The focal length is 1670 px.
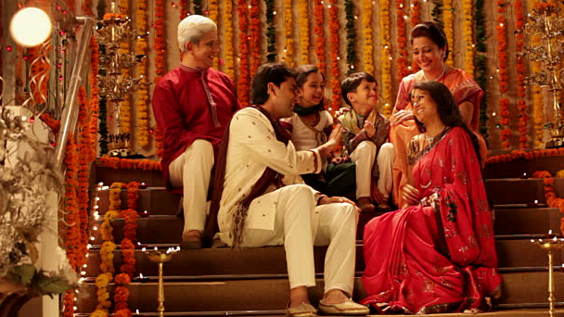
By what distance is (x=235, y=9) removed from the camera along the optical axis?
59.8 feet

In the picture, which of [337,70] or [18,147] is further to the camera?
[337,70]

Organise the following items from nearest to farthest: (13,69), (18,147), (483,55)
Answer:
(18,147) < (13,69) < (483,55)

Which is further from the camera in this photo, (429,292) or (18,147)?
(429,292)

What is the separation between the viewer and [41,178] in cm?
693

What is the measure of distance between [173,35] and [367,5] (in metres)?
2.13

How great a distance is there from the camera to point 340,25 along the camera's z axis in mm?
18328

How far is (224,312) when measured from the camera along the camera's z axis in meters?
10.3

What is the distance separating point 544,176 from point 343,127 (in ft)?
5.27

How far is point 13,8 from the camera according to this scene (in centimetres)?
844

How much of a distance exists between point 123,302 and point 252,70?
7.83 meters

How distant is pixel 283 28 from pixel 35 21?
32.8ft

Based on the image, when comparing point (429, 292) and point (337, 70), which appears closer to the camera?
point (429, 292)

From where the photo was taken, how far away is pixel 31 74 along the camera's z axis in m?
8.78

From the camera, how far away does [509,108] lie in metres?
17.9

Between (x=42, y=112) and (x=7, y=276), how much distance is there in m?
2.41

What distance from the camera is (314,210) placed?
411 inches

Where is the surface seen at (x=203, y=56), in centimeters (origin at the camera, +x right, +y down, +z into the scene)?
(-60, -79, 1282)

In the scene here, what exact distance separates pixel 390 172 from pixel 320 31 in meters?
6.18

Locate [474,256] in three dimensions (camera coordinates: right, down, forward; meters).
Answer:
(1.22, 0.62, 10.60)

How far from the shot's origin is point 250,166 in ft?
35.6

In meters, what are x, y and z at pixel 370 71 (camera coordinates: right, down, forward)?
(0.95, -0.93, 18.03)

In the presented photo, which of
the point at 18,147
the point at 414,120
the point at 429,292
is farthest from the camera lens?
the point at 414,120
